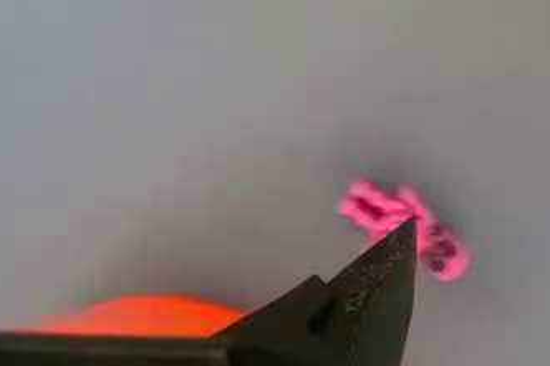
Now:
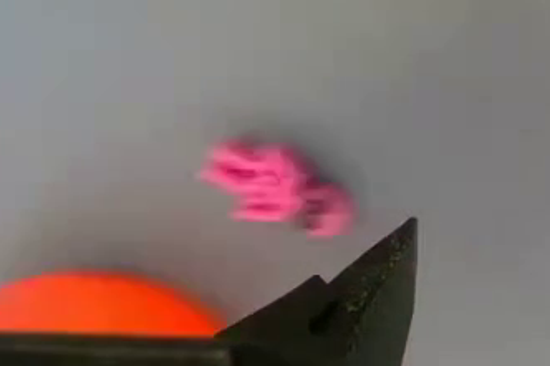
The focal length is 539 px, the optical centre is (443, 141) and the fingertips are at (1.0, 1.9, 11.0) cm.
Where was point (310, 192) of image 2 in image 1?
[440, 237]
